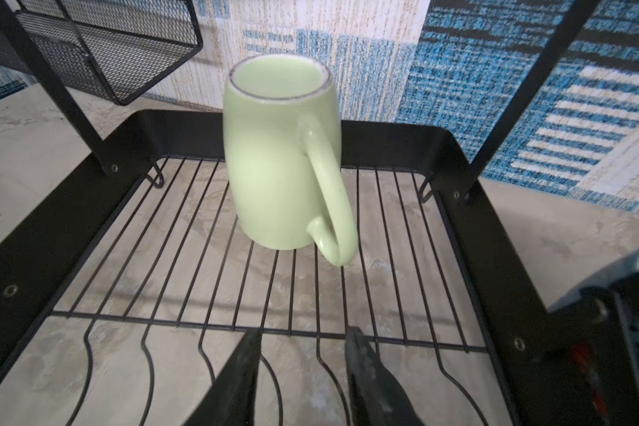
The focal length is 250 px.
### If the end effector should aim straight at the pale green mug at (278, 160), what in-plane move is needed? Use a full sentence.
For a straight-on approach to the pale green mug at (278, 160), shift the end effector 15 mm left and 45 mm up.

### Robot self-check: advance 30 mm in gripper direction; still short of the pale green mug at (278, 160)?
Yep.

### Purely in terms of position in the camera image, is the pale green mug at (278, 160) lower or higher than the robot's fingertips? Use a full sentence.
In the camera image, the pale green mug at (278, 160) appears higher than the robot's fingertips.

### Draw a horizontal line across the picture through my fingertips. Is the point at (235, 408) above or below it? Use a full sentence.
In the picture, the point at (235, 408) is below the fingertips.

